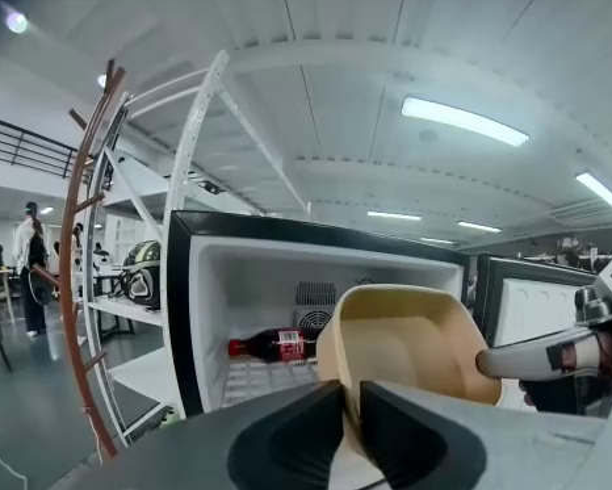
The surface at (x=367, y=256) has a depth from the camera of 0.7 feet.
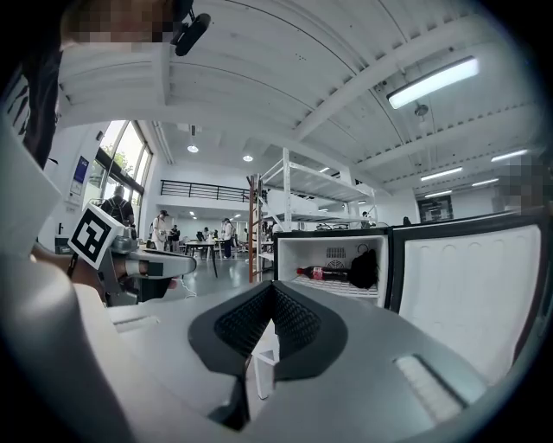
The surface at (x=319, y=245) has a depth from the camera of 2.0 feet.
